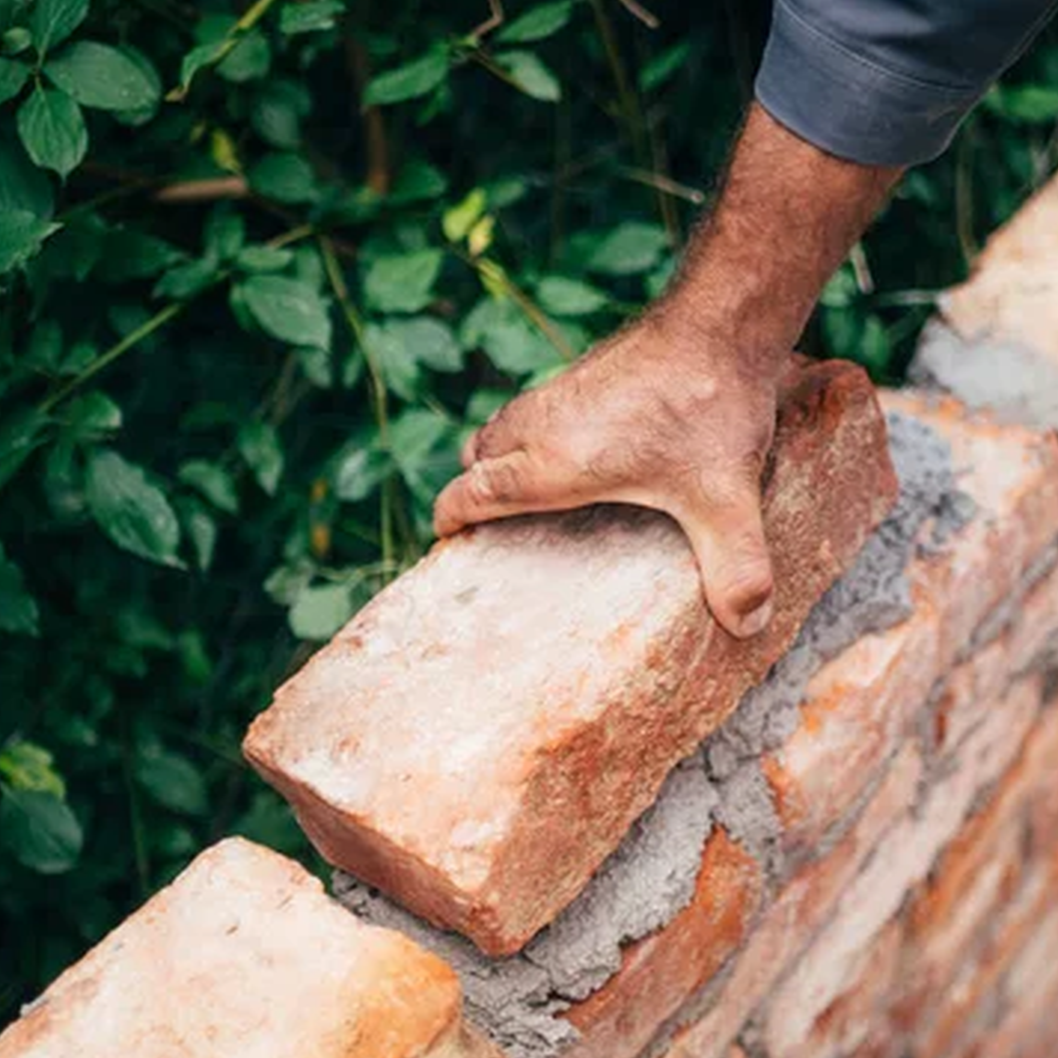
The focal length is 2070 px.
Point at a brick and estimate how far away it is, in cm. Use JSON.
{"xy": [554, 685], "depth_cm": 61.8}
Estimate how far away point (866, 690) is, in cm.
71.0
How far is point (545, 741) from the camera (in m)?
0.604
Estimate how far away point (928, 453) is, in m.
0.768
